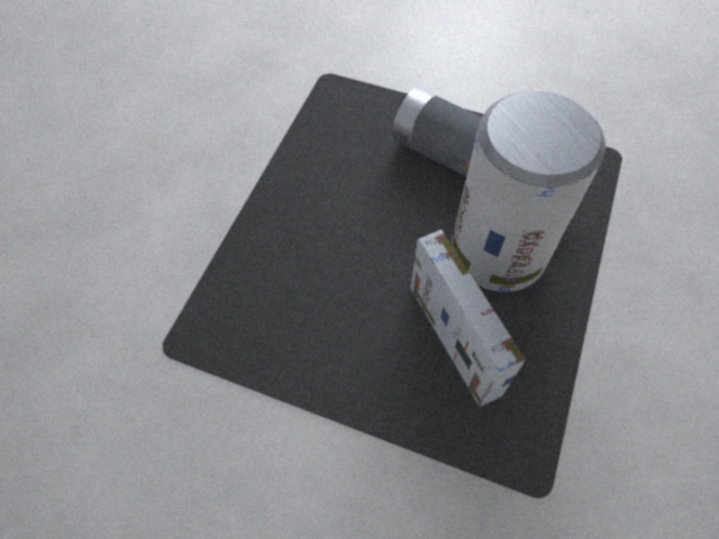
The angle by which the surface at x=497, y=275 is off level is 90°.
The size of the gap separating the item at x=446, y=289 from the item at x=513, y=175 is 1.9 cm.
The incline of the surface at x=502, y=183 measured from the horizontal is 90°.
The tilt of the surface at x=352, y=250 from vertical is 90°.
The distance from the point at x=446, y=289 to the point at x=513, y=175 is 7.4 cm.
